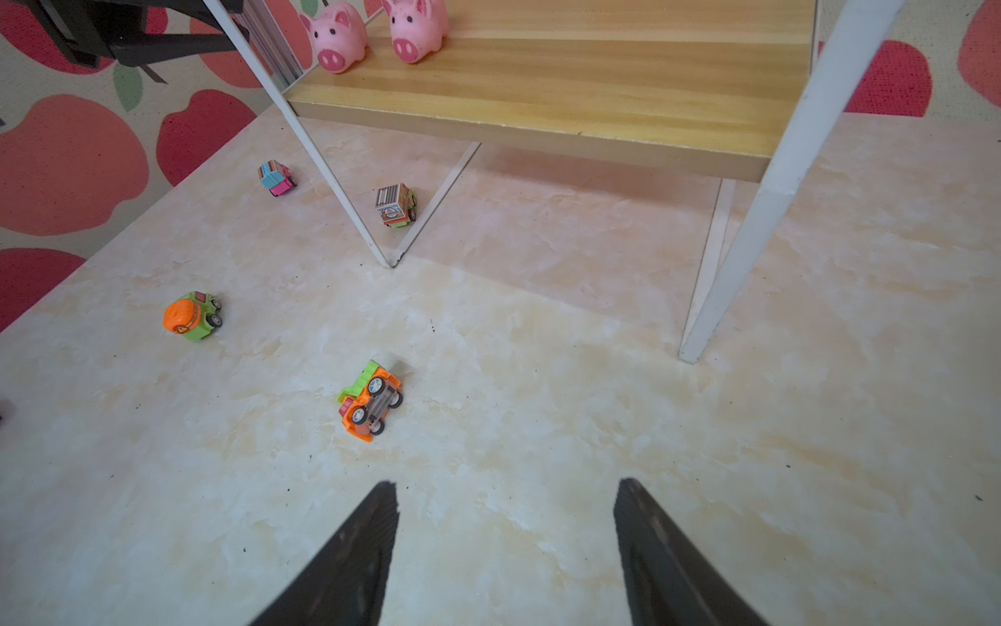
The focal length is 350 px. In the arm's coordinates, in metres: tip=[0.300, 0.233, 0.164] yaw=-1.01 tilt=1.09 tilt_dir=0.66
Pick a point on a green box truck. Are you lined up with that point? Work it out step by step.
Green box truck: at (395, 204)
Spot straight below the gripper: (549, 534)
Offset right in the image ≈ -0.130 m
Offset up in the image ≈ 0.266 m
Image right, in the arm's axes = (cos(yaw), sin(yaw)) = (cos(-1.01), sin(-1.01)) = (0.532, -0.847)
Image up, in the arm's axes = (-sin(yaw), cos(yaw)) = (0.847, 0.532)
Move = offset right × image right + offset up × image up = -0.130 × (0.532, -0.847) + 0.266 × (0.847, 0.532) = (0.156, 0.252) m
Goal = tip + move = (0.300, 0.233) + (0.156, 0.252) = (0.456, 0.485) m
Length of the move = √(0.156² + 0.252²) = 0.296 m
Lined up (within 0.02 m)? 0.296 ≥ 0.02, so no
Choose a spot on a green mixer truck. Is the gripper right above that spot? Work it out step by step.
Green mixer truck: at (191, 317)
Spot straight below the gripper: (549, 534)
Offset right in the image ≈ -0.323 m
Offset up in the image ≈ 0.168 m
Image right, in the arm's axes = (cos(yaw), sin(yaw)) = (cos(-1.01), sin(-1.01)) = (0.532, -0.847)
Image up, in the arm's axes = (-sin(yaw), cos(yaw)) = (0.847, 0.532)
Move = offset right × image right + offset up × image up = -0.323 × (0.532, -0.847) + 0.168 × (0.847, 0.532) = (-0.030, 0.363) m
Goal = tip + move = (0.300, 0.233) + (-0.030, 0.363) = (0.270, 0.596) m
Length of the move = √((-0.030)² + 0.363²) = 0.364 m
Lined up (within 0.02 m)? 0.364 ≥ 0.02, so no
